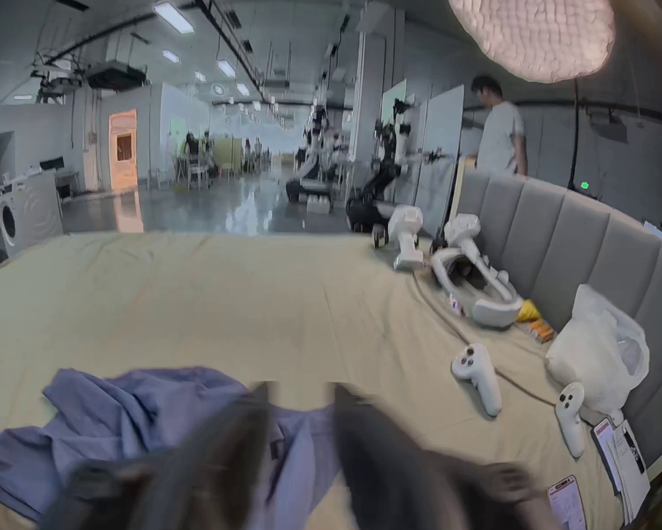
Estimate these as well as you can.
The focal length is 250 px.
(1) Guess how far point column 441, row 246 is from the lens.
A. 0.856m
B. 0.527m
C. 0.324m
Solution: A
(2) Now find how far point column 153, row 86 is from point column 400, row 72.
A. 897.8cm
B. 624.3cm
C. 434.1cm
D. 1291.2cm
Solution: B
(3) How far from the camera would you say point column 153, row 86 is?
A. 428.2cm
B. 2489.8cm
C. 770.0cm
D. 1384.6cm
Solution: A
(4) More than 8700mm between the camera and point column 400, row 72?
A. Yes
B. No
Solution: B
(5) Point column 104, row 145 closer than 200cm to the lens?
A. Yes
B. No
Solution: B
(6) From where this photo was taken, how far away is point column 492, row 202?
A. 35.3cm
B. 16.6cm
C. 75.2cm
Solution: C
